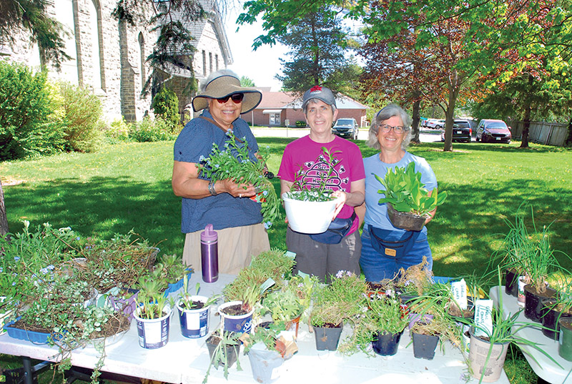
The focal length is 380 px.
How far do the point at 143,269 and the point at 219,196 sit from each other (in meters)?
0.62

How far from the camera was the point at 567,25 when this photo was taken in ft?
15.8

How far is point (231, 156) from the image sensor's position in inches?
76.5

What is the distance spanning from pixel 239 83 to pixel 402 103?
16336 millimetres

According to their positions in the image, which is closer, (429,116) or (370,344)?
(370,344)

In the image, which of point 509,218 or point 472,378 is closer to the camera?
point 472,378

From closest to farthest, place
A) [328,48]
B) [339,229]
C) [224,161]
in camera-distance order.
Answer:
1. [224,161]
2. [339,229]
3. [328,48]

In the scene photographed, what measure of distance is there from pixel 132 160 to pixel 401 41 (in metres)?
9.54

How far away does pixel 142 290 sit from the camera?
5.32 feet

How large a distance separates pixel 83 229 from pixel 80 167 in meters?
4.79

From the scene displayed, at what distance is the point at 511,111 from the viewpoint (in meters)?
20.4

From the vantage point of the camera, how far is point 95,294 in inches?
70.2

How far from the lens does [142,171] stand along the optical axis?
8828mm

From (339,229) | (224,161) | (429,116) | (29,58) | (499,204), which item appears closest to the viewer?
(224,161)

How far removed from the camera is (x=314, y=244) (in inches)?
97.0

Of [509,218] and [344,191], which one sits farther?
[509,218]

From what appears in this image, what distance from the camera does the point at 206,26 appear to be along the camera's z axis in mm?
23641

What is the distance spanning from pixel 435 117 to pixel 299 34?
5141 centimetres

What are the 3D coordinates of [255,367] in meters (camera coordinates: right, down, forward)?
(-0.11, 0.64, 1.40)

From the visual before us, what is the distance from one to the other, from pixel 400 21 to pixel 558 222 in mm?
3862

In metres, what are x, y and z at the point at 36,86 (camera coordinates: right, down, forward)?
(-6.40, -2.71, 9.85)

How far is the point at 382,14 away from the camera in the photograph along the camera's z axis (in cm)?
523

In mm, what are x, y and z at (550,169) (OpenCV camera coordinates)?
(7572, -635, 11023)
